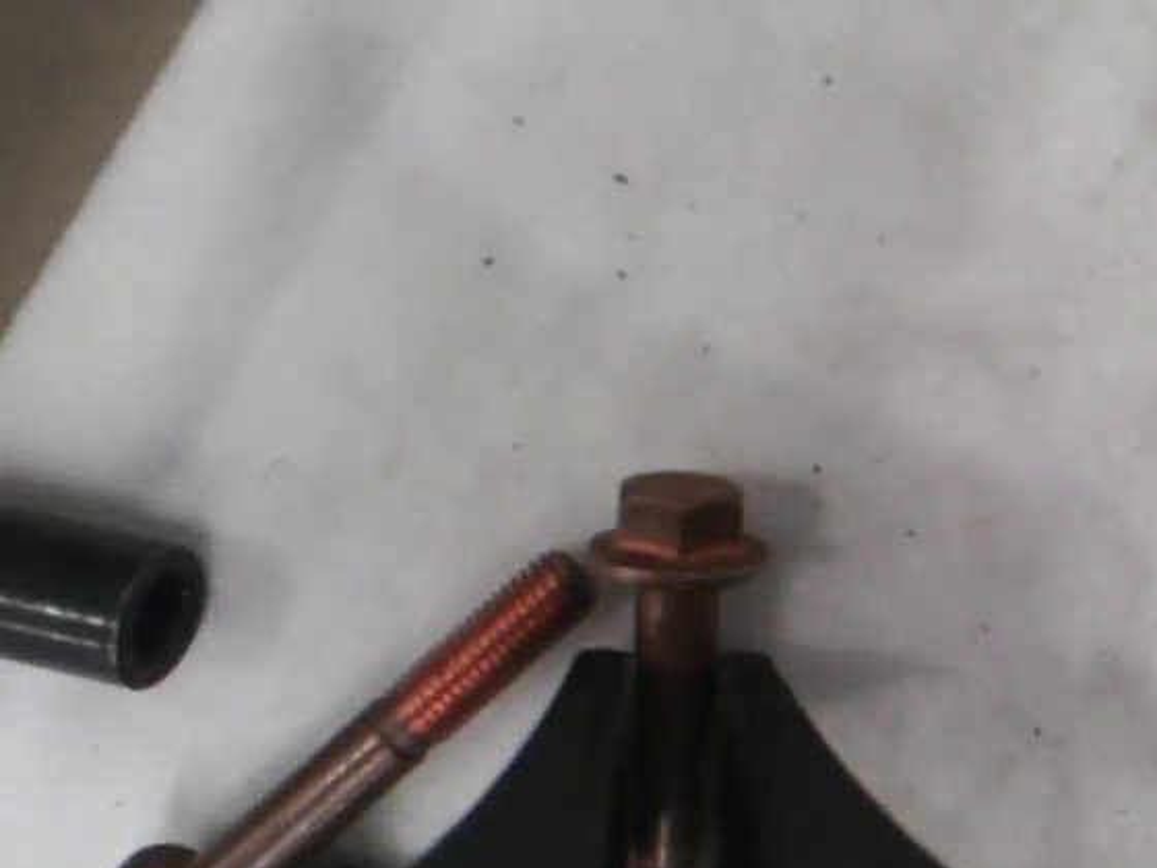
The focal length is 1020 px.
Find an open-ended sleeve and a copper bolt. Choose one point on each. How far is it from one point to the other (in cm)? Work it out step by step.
Open-ended sleeve: at (94, 600), depth: about 12.0 cm
Copper bolt: at (678, 542), depth: about 10.9 cm
Offset in the image plane: about 6.8 cm
Depth offset = 12.0 - 10.9 = 1.1 cm
Straight-line distance = sqrt(offset in the image plane^2 + depth offset^2) = sqrt(6.8^2 + 1.1^2) = 6.9 cm
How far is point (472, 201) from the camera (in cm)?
12.4
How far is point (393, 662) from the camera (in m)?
0.132
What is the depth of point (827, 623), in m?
0.125
